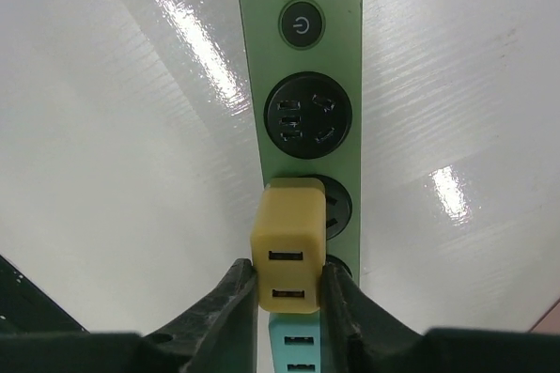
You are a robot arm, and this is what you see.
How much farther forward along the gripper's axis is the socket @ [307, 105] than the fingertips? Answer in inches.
2.0 inches

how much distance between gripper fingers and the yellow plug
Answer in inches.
1.0 inches

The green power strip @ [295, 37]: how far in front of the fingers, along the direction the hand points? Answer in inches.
2.3 inches

